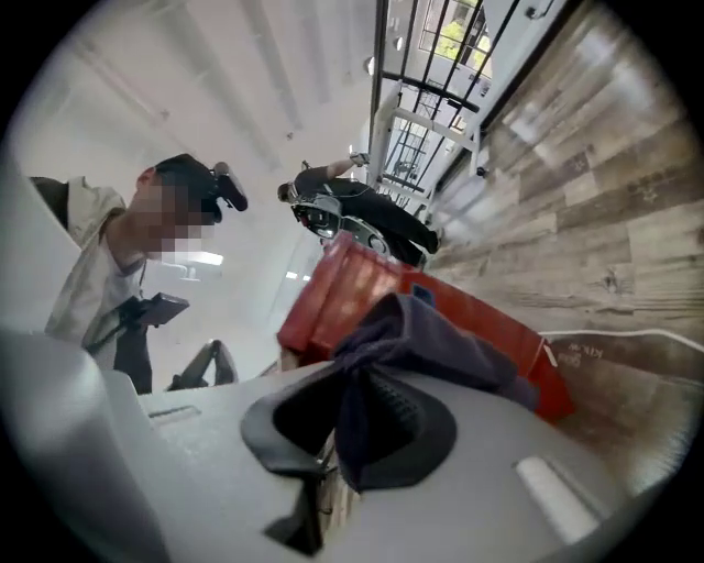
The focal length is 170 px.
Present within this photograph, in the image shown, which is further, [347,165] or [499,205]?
[347,165]

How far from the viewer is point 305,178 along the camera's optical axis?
1.171m

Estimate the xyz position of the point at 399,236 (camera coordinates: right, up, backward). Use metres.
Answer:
(0.385, 0.360, -1.287)

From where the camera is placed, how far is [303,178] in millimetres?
1176

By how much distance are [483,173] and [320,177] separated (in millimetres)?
1167

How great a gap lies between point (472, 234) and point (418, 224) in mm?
497

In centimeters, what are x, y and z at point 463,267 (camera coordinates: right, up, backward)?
(60.4, 7.5, -80.2)

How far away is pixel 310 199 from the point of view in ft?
3.760

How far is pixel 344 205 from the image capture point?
3.809ft

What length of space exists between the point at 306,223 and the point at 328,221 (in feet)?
0.638

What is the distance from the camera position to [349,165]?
3.804ft

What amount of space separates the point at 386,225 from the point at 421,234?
0.975 ft

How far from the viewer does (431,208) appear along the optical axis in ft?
5.906

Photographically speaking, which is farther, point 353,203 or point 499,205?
point 353,203

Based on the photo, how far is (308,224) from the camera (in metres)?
1.316

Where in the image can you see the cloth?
(440, 341)

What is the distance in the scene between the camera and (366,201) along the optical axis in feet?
3.825
